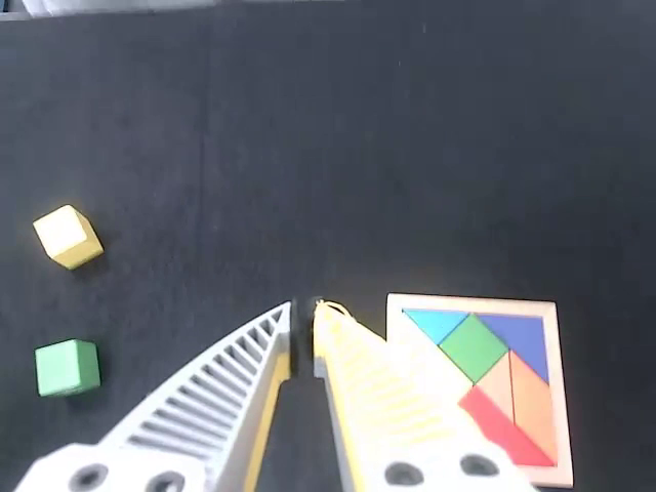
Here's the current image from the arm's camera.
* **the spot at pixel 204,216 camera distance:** 388 mm
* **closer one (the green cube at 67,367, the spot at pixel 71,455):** the spot at pixel 71,455
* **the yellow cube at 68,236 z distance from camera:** 365 mm
